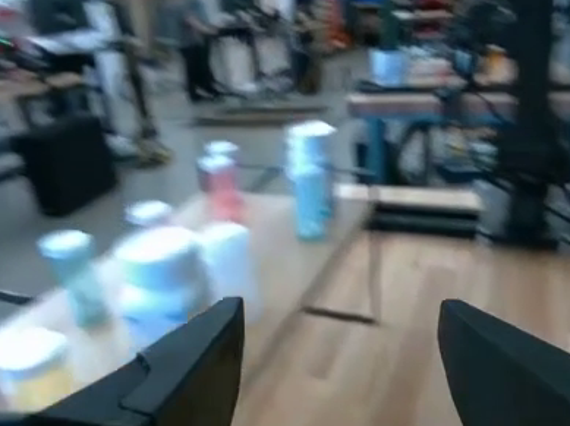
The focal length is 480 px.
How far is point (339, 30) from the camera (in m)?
5.52
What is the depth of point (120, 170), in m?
3.83
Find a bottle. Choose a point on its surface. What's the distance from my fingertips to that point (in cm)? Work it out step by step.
Where the fingertips would meet: pixel (351, 322), depth ~ 11.0 cm
Bottle: pixel (65, 245), depth ~ 30.1 cm
Ahead = object depth - fingertip depth = 30.1 - 11.0 = 19.1 cm
Right of the fingertips ~ -16.5 cm
Down from the fingertips ~ -1.6 cm
Total distance = sqrt(ahead**2 + right**2 + down**2) = sqrt(19.1**2 + (-16.5)**2 + (-1.6)**2) = 25.3 cm
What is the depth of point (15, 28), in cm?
350.9
